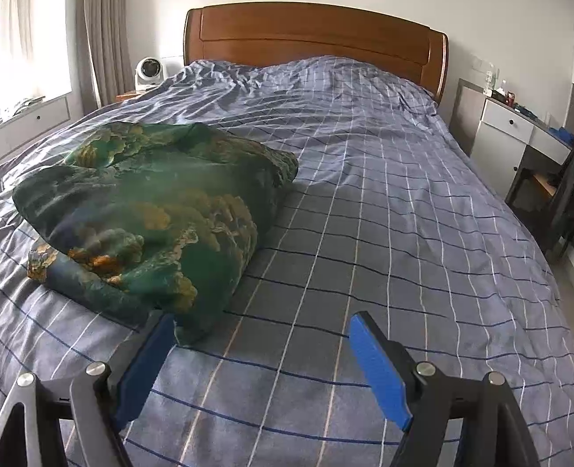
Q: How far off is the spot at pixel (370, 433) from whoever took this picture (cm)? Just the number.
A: 16
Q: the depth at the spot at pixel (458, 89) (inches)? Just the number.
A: 56
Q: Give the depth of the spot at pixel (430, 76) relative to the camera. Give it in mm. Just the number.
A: 1341
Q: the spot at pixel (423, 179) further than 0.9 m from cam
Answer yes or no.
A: no
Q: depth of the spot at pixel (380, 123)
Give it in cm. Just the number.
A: 91
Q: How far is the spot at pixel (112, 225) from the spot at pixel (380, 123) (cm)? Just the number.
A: 95
